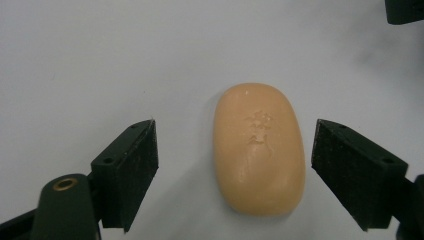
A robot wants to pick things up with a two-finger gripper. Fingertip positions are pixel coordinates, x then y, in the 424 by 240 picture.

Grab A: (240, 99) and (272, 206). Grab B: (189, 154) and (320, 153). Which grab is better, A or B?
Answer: B

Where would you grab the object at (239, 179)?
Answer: [[197, 146], [310, 146]]

